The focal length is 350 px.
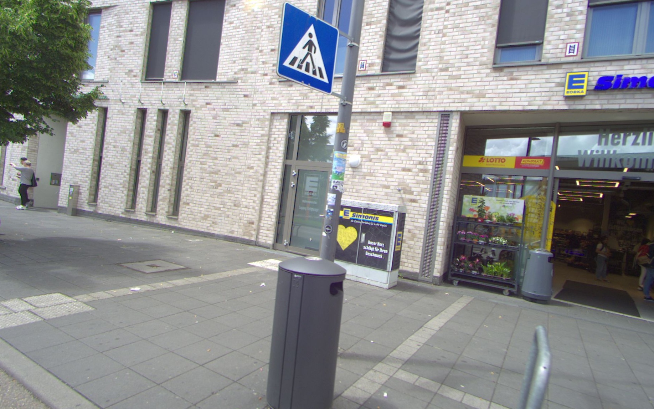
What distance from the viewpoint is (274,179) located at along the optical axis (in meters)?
9.71

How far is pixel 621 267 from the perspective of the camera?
16.8 m

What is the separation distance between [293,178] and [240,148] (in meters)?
1.98

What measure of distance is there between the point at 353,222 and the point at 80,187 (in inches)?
419

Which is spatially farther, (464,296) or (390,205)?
(390,205)

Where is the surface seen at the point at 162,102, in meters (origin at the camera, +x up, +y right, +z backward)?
(3.12, -5.22, -11.19)

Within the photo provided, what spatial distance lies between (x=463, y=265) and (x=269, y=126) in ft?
20.0

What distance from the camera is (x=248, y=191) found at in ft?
32.8

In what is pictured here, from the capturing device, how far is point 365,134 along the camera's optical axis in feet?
27.9

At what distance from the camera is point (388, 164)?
823cm

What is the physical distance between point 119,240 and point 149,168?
3332mm

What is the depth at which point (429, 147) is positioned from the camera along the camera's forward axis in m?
7.79

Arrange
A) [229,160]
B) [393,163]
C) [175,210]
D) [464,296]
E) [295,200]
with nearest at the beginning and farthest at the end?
1. [464,296]
2. [393,163]
3. [295,200]
4. [229,160]
5. [175,210]

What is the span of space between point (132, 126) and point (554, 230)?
40.6 feet

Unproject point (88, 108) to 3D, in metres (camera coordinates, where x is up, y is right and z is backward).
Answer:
(2.02, -5.23, -7.71)

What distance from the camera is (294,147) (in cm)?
1117

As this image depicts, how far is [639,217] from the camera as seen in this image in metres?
17.9

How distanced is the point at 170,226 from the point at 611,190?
53.4ft

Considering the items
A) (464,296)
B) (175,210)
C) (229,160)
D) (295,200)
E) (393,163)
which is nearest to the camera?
(464,296)

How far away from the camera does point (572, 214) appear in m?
22.4

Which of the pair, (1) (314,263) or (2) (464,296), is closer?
(2) (464,296)

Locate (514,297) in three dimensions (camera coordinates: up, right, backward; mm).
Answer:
(-1849, 3881, -7279)

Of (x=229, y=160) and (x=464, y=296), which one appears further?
(x=229, y=160)
